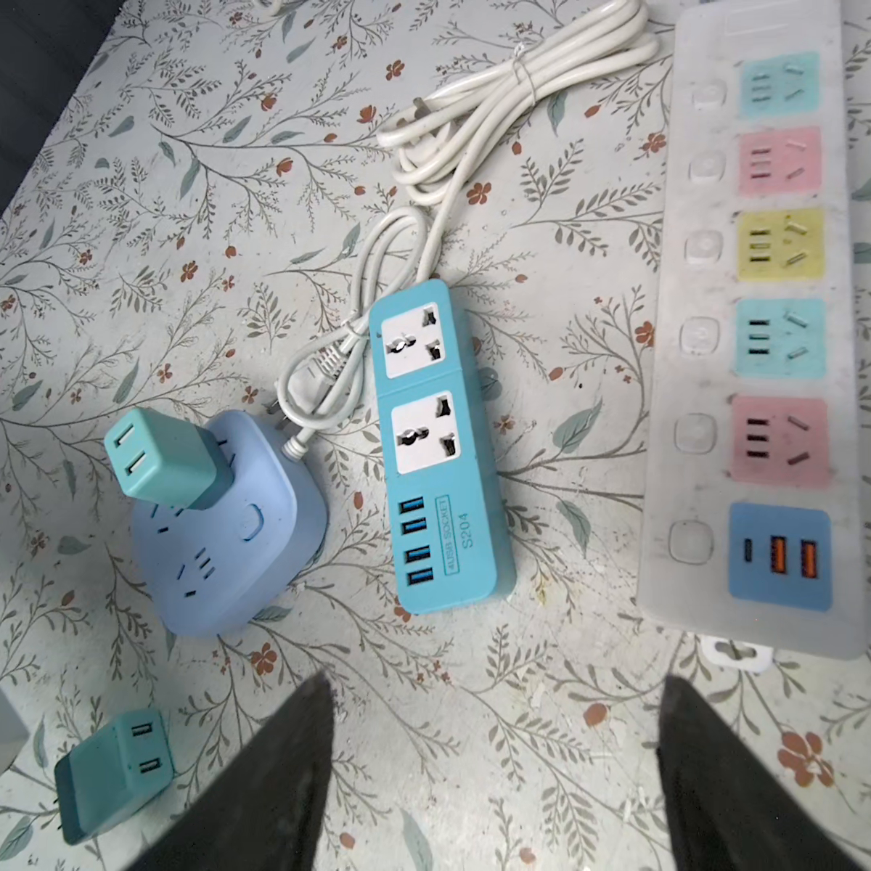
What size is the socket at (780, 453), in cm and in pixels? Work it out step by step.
Real size ~ 3.3 cm
Edge pixels: (779, 485), (783, 398)
Apparent size = sqrt((783 - 779)**2 + (485 - 398)**2) = 87 px
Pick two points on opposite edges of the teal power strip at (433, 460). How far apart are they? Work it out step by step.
Real size ~ 15.8 cm
Edge pixels: (401, 291), (461, 605)
Apparent size = sqrt((461 - 401)**2 + (605 - 291)**2) = 320 px
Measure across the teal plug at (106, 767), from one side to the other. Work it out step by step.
Real size ~ 4.4 cm
Edge pixels: (86, 739), (136, 811)
Apparent size = sqrt((136 - 86)**2 + (811 - 739)**2) = 88 px
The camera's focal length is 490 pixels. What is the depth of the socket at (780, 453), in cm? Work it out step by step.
Distance from the camera = focal length * real size / apparent size = 490 * 3.3 / 87 = 18.6 cm
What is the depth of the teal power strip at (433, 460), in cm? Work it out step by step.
Distance from the camera = focal length * real size / apparent size = 490 * 15.8 / 320 = 24.2 cm
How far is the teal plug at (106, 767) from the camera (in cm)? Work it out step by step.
Distance from the camera = focal length * real size / apparent size = 490 * 4.4 / 88 = 24.5 cm
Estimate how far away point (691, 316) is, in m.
0.219
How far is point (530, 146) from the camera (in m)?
0.311
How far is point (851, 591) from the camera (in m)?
0.174
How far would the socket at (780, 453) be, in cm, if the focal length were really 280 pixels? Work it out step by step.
Distance from the camera = focal length * real size / apparent size = 280 * 3.3 / 87 = 10.6 cm
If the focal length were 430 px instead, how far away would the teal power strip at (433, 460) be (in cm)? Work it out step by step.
Distance from the camera = focal length * real size / apparent size = 430 * 15.8 / 320 = 21.2 cm
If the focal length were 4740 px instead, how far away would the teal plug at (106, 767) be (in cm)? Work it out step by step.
Distance from the camera = focal length * real size / apparent size = 4740 * 4.4 / 88 = 237.0 cm
